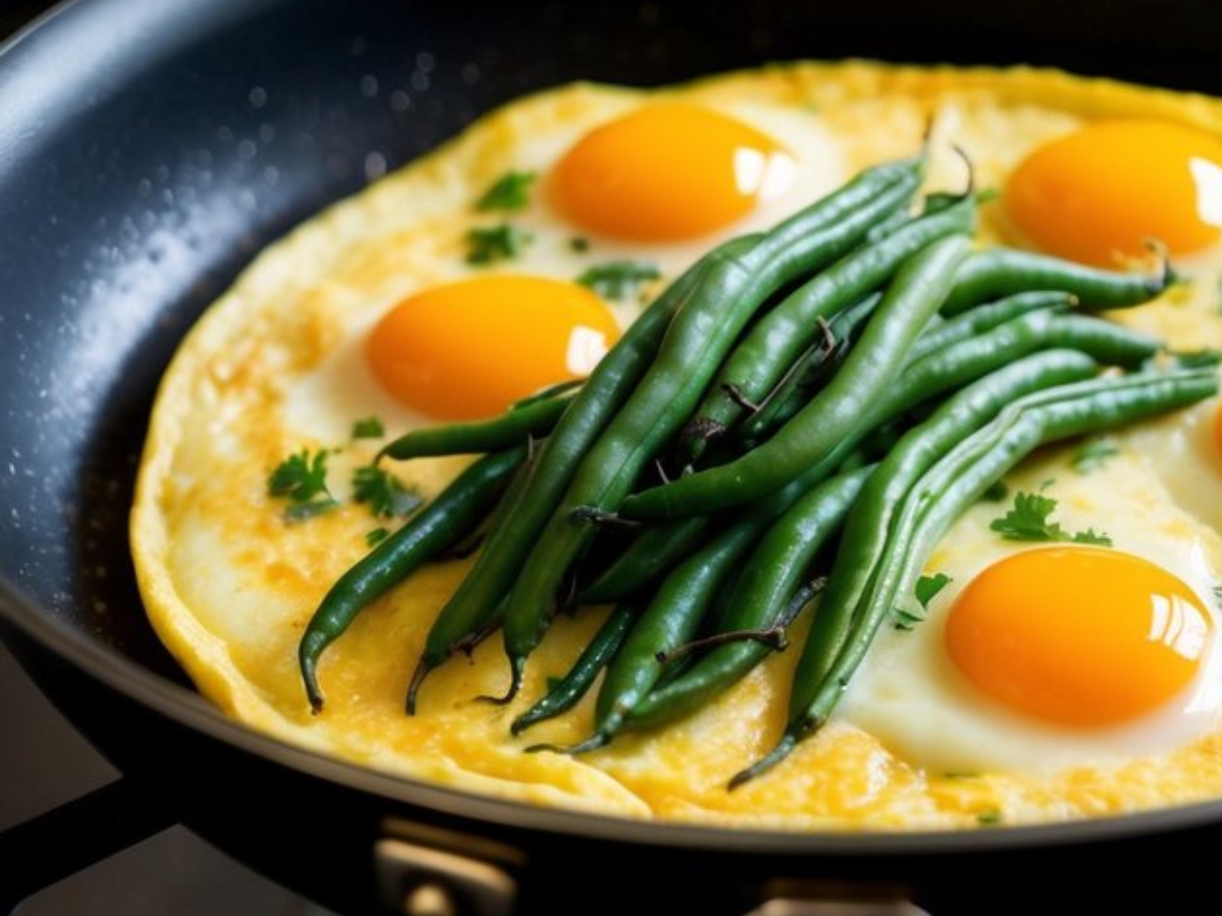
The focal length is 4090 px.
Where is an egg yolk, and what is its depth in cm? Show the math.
Location: (1079, 636)
Endpoints: (946, 632), (1209, 640)
Span in the image = sqrt((1209 - 946)^2 + (640 - 632)^2) = 263 px
Actual span ≈ 3.8 cm
Distance = focal length * actual span / span in the image = 4090 * 3.8 / 263 = 59.1 cm
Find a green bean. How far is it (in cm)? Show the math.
Location: (690, 376)
Endpoints: (502, 640), (920, 155)
Span in the image = sqrt((920 - 502)^2 + (640 - 155)^2) = 640 px
Actual span ≈ 9.6 cm
Distance = focal length * actual span / span in the image = 4090 * 9.6 / 640 = 61.4 cm
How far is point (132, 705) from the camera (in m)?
0.51
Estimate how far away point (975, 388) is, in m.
0.62
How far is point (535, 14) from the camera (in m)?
0.73
